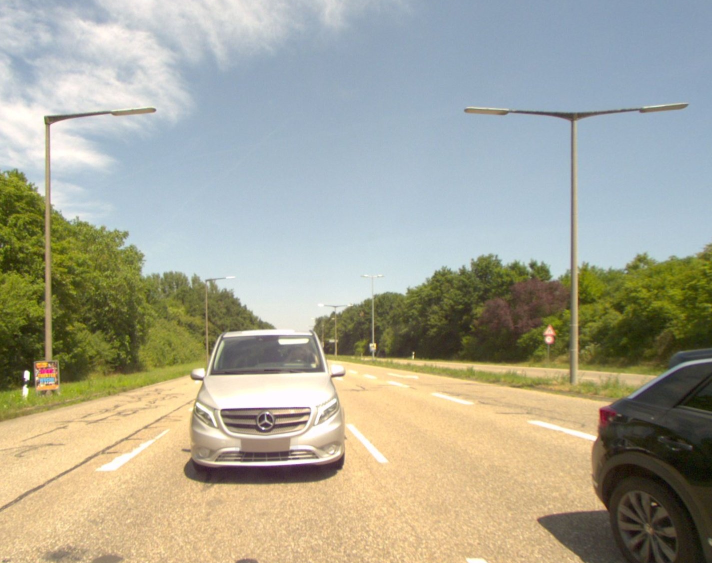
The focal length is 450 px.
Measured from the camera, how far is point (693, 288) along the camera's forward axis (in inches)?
1145

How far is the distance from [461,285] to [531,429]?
5263 centimetres

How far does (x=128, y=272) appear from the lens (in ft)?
99.2

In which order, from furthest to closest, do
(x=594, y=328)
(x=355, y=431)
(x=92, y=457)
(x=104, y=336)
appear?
(x=594, y=328) > (x=104, y=336) > (x=355, y=431) > (x=92, y=457)

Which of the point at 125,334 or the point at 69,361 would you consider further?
the point at 125,334

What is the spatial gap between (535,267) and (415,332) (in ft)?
88.6

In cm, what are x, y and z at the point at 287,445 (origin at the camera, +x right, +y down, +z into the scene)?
(-77, 181, 476)

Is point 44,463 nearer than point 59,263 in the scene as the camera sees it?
Yes

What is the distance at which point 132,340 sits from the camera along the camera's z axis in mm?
31833

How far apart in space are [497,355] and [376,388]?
36.5m

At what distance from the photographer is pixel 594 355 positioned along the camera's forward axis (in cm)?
3784

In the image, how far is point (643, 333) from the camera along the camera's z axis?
115 feet

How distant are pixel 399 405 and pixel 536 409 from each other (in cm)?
341

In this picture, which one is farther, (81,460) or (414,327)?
(414,327)

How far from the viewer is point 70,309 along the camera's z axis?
21.9 meters

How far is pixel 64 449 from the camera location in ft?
22.4

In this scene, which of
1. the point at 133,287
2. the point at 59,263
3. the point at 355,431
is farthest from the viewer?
the point at 133,287

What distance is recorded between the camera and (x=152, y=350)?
40981 mm

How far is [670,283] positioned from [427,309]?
37.1 meters

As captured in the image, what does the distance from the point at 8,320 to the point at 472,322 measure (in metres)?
57.5

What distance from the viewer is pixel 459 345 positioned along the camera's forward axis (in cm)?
6557

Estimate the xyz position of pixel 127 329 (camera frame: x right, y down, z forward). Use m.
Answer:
(-16.80, 3.45, 30.93)

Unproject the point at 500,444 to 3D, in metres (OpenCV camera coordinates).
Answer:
(2.34, 2.73, 7.71)
